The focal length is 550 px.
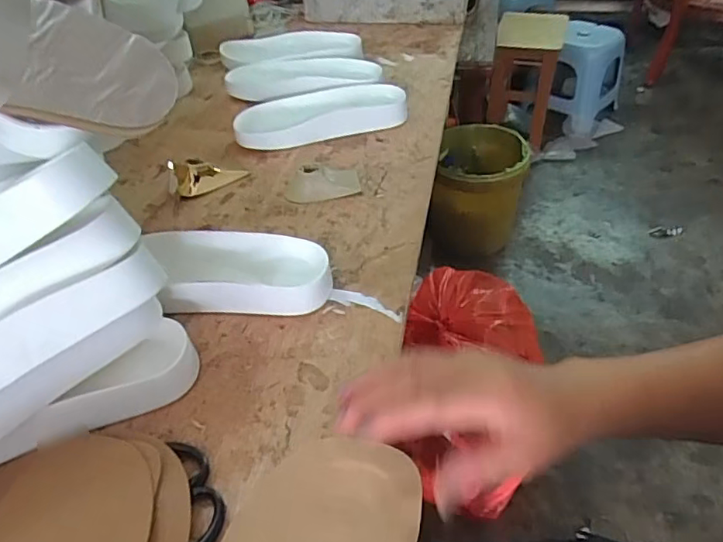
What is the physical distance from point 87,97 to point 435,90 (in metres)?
0.559

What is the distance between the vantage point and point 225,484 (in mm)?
378

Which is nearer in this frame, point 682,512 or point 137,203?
point 137,203

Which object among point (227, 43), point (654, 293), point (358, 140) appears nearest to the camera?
point (358, 140)

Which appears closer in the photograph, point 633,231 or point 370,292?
point 370,292

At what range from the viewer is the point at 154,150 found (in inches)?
28.32

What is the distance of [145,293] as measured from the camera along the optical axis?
37.9cm

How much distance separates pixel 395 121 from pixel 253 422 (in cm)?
46.9

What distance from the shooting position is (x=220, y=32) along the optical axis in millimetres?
911

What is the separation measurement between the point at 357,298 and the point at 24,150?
11.22 inches

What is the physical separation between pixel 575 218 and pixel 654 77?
1074 millimetres

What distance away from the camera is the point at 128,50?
40.7 cm

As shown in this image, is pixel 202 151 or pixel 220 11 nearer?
pixel 202 151

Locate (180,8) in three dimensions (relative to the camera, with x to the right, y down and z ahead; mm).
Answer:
(-237, -343, 717)

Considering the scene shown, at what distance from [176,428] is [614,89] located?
218.7 cm

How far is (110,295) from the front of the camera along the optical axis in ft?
1.214

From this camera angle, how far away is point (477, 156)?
1606 millimetres

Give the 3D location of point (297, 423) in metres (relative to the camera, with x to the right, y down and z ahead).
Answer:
(-0.048, 0.113, 0.411)

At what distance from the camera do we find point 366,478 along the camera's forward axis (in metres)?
0.347

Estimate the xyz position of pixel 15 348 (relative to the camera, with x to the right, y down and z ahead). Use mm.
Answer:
(-220, 49, 348)

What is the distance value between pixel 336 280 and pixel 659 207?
1.538 m

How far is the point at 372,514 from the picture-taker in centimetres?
33.1

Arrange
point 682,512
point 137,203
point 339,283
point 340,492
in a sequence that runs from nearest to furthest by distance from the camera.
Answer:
point 340,492 → point 339,283 → point 137,203 → point 682,512
